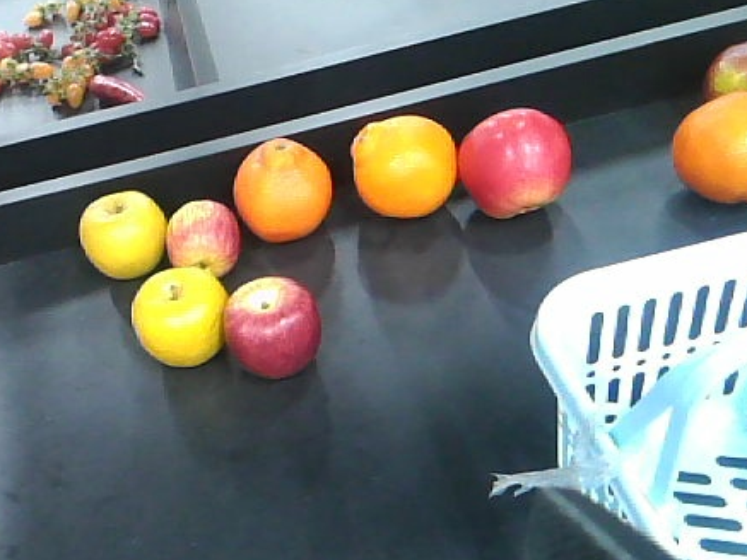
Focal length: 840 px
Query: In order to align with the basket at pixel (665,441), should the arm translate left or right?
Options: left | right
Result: right
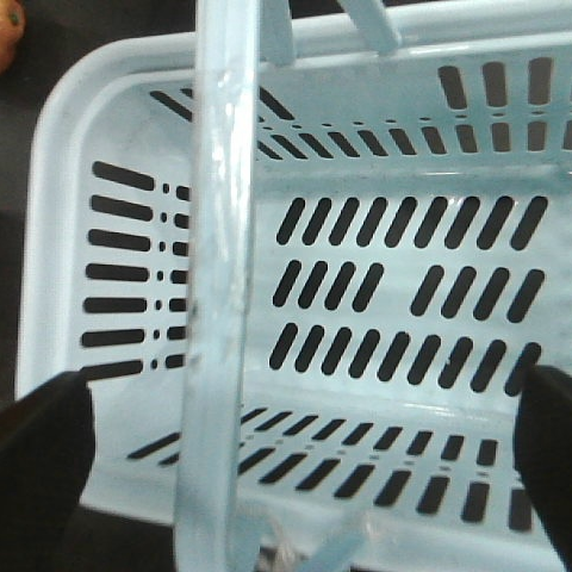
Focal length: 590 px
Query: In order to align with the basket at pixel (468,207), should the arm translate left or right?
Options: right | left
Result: right
